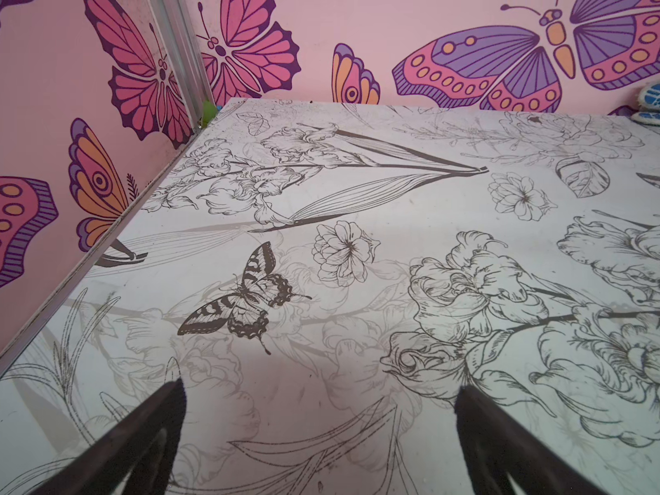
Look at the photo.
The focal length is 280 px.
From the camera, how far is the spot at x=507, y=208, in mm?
Somewhere near 258 mm.

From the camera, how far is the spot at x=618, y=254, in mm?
Somewhere near 225 mm.

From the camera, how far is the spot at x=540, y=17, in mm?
Somewhere near 318 mm.

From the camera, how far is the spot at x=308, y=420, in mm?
Somewhere near 155 mm.

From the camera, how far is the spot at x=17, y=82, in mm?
Somewhere near 217 mm.

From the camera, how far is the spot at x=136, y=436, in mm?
Somewhere near 70 mm.

